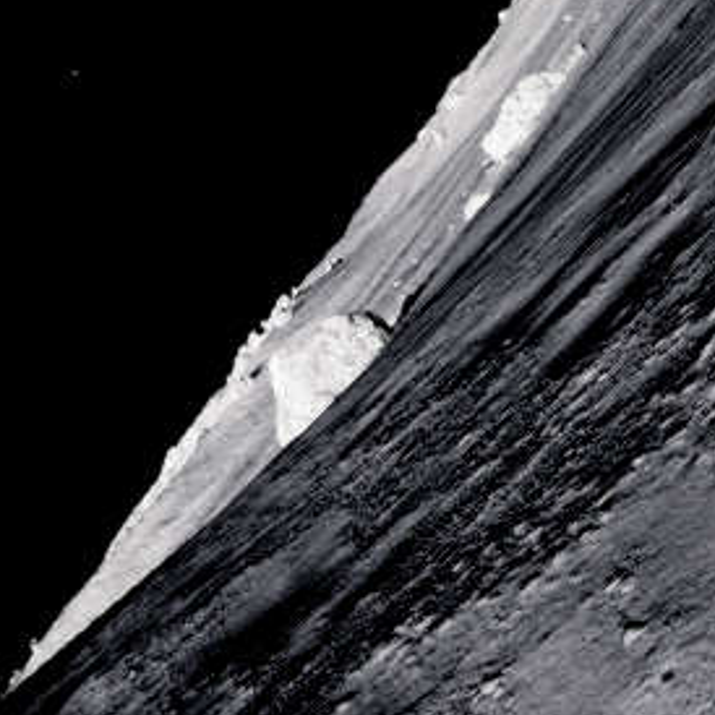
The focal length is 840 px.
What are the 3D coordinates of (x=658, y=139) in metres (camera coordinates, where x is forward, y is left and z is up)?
(6.41, -2.36, 1.67)

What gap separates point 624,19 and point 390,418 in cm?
4323

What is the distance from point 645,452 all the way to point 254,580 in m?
4.12

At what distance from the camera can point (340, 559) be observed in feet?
13.9

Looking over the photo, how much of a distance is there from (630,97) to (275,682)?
12864 mm

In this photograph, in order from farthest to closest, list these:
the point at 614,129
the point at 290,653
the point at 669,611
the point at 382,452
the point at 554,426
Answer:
the point at 614,129, the point at 382,452, the point at 290,653, the point at 554,426, the point at 669,611

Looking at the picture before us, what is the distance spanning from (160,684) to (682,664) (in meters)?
4.66

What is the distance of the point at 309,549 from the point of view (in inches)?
204

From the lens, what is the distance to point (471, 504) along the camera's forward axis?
9.90 feet

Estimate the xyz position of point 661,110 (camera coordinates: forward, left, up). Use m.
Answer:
(7.47, -2.76, 2.20)

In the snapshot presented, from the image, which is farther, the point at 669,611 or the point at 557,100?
the point at 557,100

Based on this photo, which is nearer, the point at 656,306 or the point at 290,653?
the point at 656,306

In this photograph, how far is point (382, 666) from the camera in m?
2.32

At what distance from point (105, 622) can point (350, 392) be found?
15.4 feet

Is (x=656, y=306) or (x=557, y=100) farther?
(x=557, y=100)

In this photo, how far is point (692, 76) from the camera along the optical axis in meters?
7.56

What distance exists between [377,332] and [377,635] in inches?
1119

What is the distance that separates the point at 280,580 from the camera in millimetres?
5080

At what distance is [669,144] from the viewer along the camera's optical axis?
19.3 feet

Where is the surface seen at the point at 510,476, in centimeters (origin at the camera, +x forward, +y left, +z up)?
(290, -55, -43)

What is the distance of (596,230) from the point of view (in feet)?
18.6

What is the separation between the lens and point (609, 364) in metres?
2.92

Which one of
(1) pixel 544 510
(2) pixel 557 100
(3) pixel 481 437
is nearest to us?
(1) pixel 544 510
